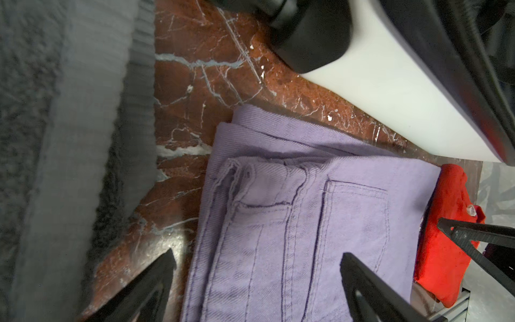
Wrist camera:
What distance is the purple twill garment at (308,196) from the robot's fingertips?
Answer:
About 7.8 centimetres.
